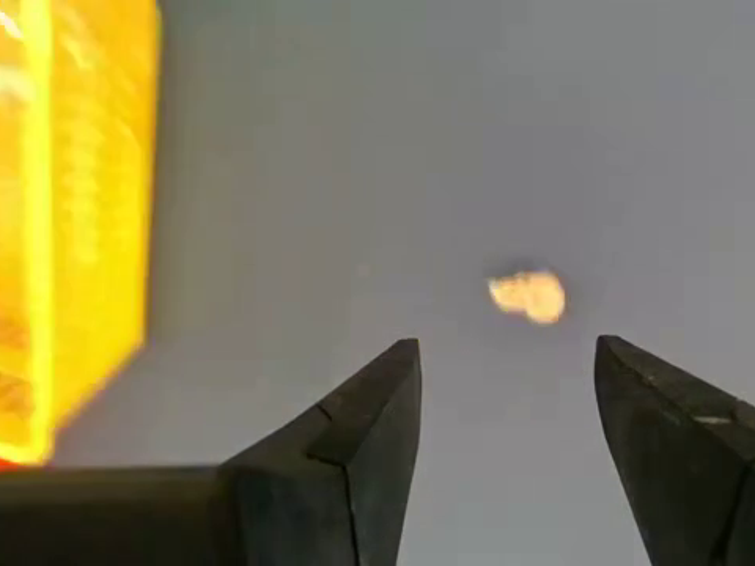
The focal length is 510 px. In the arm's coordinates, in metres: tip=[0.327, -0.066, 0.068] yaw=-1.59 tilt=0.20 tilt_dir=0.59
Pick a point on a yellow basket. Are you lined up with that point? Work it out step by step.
Yellow basket: pixel (54, 55)
Where the gripper would land: (509, 298)
Gap right in the picture ≈ -0.109 m
Gap up in the picture ≈ 0.069 m
Picture right, in the arm's axes = (cos(yaw), sin(yaw)) = (cos(-1.59), sin(-1.59)) = (-0.019, -1.000)
Picture up, in the arm's axes = (-sin(yaw), cos(yaw)) = (1.000, -0.019)
Move = gap right × picture right + gap up × picture up = -0.109 × (-0.019, -1.000) + 0.069 × (1.000, -0.019) = (0.071, 0.108) m
Target = tip + move = (0.327, -0.066) + (0.071, 0.108) = (0.398, 0.042) m
Distance to move = √(0.071² + 0.108²) = 0.129 m
Lined up (within 0.02 m)? 0.129 ≥ 0.02, so no
